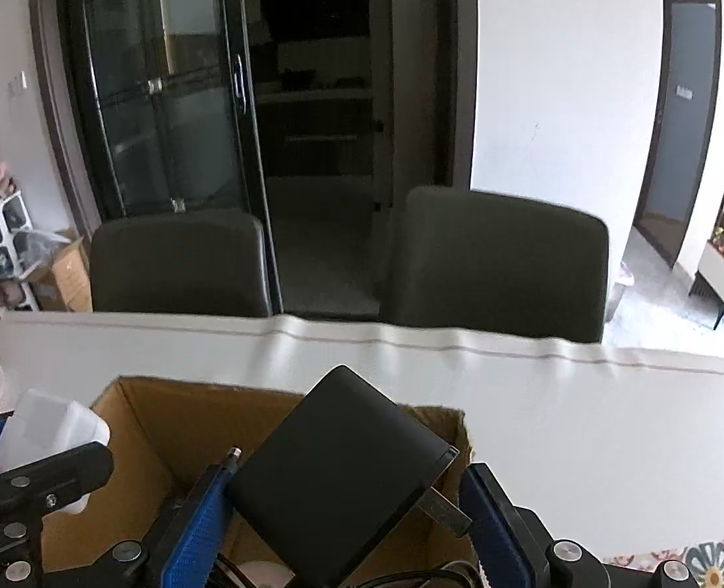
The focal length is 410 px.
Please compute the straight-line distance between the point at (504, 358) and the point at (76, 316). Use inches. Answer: Around 26.7 in, point to point.
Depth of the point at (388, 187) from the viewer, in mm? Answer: Maybe 1535 mm.
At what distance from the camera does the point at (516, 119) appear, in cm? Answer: That's 108.7 cm.
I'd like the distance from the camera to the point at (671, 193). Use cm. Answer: The camera is 256.4 cm from the point at (671, 193).
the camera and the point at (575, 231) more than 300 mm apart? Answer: yes
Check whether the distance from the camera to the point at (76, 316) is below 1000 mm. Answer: yes
